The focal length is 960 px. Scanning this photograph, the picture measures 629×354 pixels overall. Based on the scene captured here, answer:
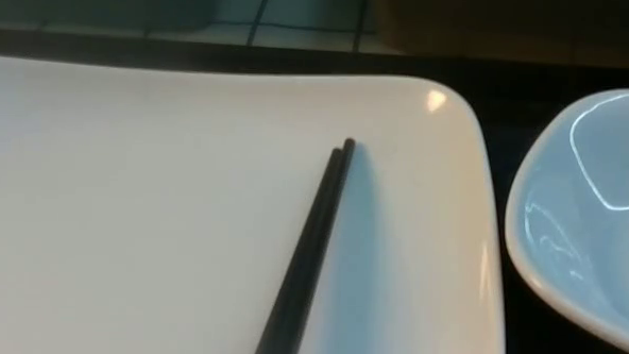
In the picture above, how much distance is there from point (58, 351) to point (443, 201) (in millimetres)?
132

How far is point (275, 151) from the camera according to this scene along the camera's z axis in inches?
14.02

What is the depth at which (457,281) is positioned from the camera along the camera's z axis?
0.300 metres

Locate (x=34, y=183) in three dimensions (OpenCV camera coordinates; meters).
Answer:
(-0.098, 0.002, 0.349)

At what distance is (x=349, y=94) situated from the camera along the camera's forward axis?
374mm

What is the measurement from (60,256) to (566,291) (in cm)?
16.2

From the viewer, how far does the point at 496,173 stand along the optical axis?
0.341m

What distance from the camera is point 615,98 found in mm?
328

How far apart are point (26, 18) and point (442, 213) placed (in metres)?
0.219

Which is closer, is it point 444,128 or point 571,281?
point 571,281

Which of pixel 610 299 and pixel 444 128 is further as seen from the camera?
pixel 444 128

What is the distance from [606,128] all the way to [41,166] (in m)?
0.201

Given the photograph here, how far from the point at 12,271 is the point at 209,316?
68 mm

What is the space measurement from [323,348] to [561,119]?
115 millimetres

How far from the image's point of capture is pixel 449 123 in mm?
356

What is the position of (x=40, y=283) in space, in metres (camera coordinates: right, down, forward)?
(-0.085, 0.033, 0.312)

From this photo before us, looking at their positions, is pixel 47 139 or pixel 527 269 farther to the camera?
pixel 47 139

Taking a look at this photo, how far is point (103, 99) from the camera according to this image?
1.253ft

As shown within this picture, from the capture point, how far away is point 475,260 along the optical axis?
0.306 metres

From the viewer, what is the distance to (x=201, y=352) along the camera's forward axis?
286 mm

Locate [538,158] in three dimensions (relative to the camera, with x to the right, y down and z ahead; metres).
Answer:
(0.074, -0.006, 0.312)
